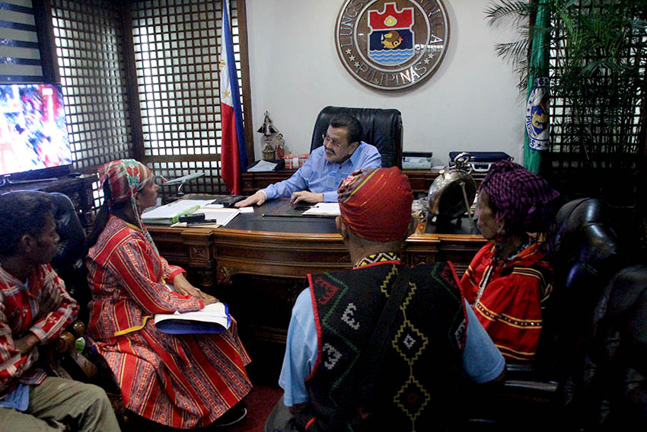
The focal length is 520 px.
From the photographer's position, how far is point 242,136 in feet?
15.1

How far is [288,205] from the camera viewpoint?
2.88m

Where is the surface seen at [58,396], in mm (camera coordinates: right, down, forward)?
(-836, 570, 1629)

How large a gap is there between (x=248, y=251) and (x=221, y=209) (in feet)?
1.65

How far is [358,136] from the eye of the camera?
10.5 ft

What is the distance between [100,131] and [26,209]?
10.8 feet

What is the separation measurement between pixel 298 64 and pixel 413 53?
1.03m

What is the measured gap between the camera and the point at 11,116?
335 centimetres

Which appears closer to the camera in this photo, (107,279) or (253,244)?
(107,279)

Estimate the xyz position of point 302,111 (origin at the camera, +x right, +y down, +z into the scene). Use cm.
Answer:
(-19, -94, 467)

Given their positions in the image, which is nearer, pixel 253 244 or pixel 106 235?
pixel 106 235

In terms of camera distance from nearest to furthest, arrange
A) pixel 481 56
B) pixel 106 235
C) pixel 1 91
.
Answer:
pixel 106 235 < pixel 1 91 < pixel 481 56

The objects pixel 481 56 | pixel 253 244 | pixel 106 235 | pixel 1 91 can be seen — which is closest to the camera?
pixel 106 235

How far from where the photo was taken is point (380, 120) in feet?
11.4

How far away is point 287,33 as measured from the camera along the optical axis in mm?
4570

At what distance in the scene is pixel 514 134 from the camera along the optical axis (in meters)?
4.26

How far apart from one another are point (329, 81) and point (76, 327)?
3.30 metres

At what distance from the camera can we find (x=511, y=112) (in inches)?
166

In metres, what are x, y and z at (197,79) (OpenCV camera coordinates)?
(-1.17, -1.27, 4.80)

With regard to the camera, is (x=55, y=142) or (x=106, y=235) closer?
(x=106, y=235)

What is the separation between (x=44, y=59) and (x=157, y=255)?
8.99ft

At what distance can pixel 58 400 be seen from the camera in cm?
162

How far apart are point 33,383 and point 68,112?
10.4 ft
